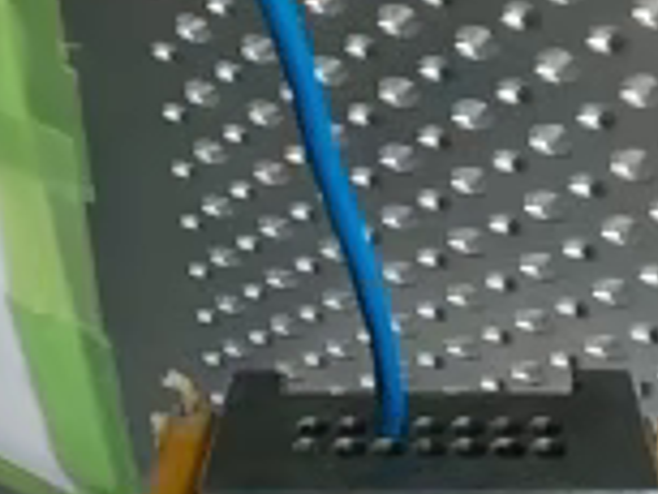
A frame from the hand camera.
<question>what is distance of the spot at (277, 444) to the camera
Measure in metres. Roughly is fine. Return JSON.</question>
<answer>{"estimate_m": 0.12}</answer>
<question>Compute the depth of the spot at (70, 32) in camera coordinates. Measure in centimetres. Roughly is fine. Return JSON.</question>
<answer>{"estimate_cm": 36}</answer>
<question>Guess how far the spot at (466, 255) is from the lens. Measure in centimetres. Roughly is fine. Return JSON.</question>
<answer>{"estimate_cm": 34}</answer>
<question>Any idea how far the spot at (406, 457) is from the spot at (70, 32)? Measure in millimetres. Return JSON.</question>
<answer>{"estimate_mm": 268}</answer>
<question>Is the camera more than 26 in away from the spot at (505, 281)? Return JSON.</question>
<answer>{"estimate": false}</answer>
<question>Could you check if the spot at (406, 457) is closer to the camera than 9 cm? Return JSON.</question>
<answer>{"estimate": false}</answer>
